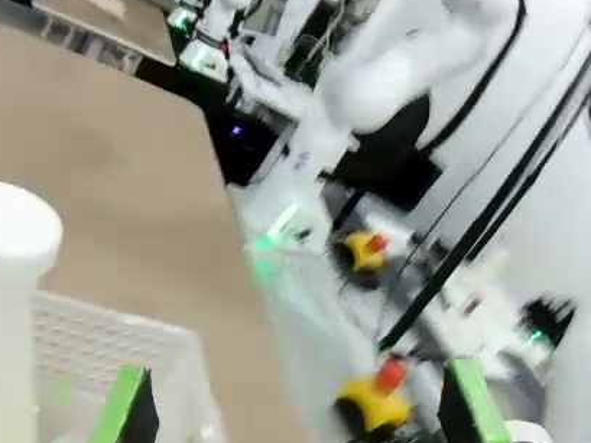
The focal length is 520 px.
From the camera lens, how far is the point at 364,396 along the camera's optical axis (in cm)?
71.6

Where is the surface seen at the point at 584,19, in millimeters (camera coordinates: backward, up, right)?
(-2732, 1264, 1789)

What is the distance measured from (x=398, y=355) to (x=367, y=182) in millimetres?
1981

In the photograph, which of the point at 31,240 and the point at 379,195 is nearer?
the point at 31,240

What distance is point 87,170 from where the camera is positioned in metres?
0.63

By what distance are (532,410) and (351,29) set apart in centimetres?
472.9

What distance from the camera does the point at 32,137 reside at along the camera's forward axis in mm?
610

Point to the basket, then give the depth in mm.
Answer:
(116, 338), 334 mm

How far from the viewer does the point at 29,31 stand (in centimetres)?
380.3

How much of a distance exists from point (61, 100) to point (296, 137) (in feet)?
1.55

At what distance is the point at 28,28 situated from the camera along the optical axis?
3836mm

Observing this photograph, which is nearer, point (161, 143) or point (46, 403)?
point (46, 403)

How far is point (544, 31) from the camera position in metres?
3.01

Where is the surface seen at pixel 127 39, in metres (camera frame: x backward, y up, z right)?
(-1.818, 0.685, -0.630)

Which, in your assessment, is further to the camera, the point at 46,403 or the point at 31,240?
the point at 46,403

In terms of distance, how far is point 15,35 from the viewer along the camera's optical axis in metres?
0.89

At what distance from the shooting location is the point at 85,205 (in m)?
0.56

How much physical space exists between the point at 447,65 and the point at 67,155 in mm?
708
